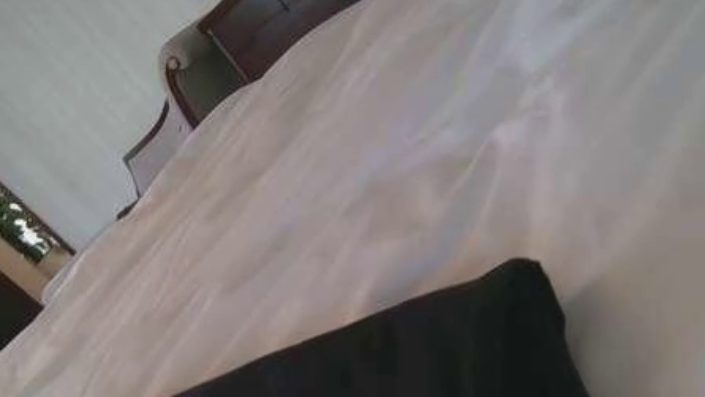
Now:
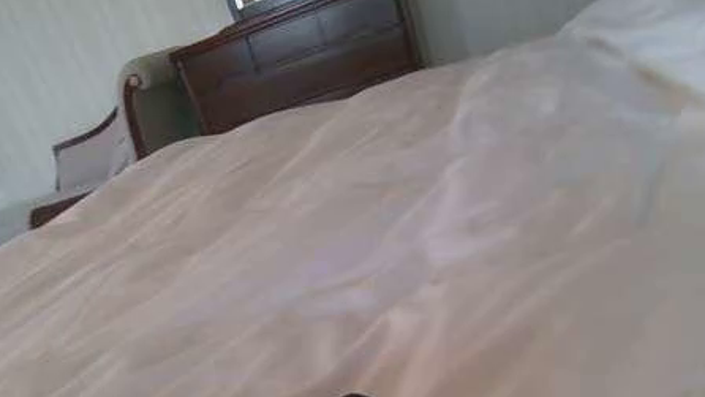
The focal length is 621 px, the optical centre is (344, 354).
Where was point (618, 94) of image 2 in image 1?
out of view
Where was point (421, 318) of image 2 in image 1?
[534, 117]
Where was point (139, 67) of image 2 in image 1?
[174, 47]
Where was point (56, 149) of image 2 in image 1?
[126, 160]
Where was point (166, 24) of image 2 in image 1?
out of view
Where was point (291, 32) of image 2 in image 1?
out of view
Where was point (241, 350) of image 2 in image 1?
[334, 233]
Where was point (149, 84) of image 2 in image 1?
[187, 62]
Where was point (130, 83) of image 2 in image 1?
[170, 66]
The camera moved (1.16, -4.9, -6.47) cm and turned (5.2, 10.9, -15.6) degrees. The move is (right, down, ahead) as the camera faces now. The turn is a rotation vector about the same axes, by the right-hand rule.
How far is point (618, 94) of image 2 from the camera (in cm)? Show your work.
Match in image 1: out of view, so can't triangulate
Depth by eye ≈ 72.2 cm
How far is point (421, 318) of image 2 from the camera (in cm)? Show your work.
Match in image 1: (534, 117)
Lens distortion: small
With the camera's turn undone = (534, 117) rotated by (-5.2, -10.9, 15.6) degrees = (453, 228)
Parallax in y = 228 - 318 = -90 px
Pixels from centre = 228 - 354 = -126 px
Depth = (focal length × move down - pixels from centre × move ahead) / parallax = (621 × (-4.9) - (-126) × (-6.47)) / (-90) = (-3042.9 - 815.22) / (-90) = -3858.12 / (-90) = 42.9 cm
